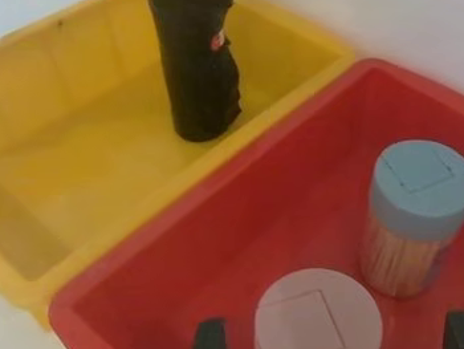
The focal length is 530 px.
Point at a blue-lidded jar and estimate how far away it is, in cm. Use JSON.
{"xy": [423, 190], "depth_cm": 24.6}
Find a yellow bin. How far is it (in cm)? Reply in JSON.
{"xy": [35, 149], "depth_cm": 35.8}
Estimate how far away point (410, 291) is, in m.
0.294
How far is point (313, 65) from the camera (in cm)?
35.0
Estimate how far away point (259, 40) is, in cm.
36.5
